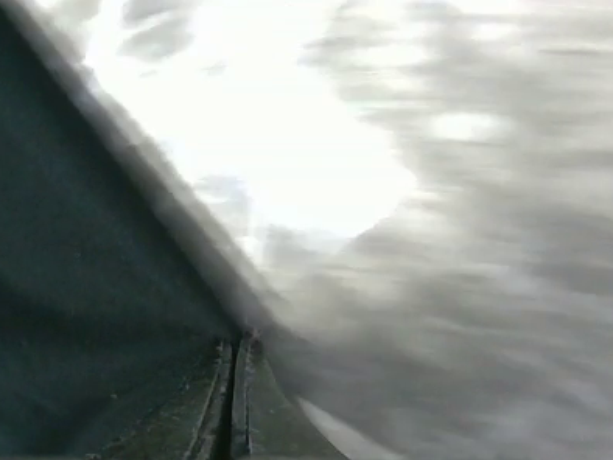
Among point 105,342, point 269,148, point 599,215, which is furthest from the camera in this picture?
point 105,342

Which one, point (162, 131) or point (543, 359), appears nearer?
point (543, 359)

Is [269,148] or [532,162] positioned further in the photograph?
[269,148]

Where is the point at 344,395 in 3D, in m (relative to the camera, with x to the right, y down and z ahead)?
(0.009, 0.038, 0.140)

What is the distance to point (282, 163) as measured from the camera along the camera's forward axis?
5.03 inches

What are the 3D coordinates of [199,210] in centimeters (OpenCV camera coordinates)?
(-2.5, -0.4, 14.1)

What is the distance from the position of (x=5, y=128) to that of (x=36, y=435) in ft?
0.333

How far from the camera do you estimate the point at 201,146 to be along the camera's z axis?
0.135 metres

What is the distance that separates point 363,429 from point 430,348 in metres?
0.028

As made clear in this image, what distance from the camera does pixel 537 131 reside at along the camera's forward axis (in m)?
0.106

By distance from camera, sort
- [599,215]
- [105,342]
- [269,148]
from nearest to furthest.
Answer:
[599,215]
[269,148]
[105,342]

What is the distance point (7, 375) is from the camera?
185mm

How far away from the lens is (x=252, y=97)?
12.6 centimetres

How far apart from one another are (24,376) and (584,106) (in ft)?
0.550

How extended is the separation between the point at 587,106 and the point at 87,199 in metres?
0.111

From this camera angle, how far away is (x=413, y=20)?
0.357ft

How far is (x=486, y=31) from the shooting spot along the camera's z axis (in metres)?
0.105

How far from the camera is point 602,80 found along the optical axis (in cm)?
10.0

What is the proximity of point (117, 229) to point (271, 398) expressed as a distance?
0.226ft

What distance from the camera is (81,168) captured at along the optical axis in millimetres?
148

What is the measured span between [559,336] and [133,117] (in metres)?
0.101

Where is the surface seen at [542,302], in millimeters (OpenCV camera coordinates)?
(43, 13, 114)

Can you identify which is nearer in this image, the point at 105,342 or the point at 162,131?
the point at 162,131
